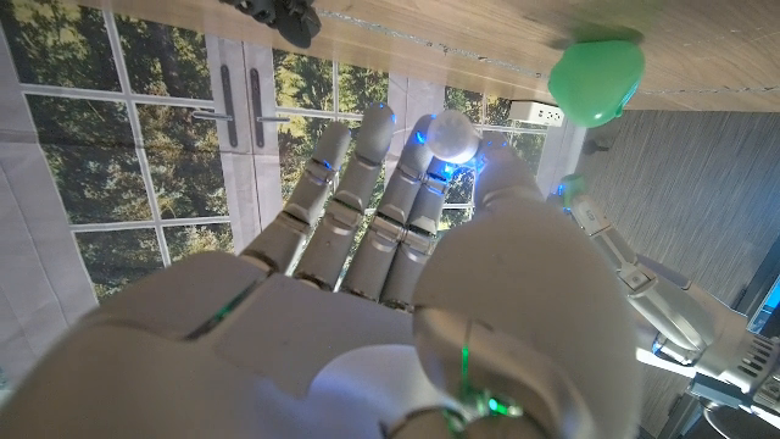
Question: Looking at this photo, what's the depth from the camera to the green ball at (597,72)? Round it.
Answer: About 24 centimeters.

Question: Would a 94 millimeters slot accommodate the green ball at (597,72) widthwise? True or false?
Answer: True.

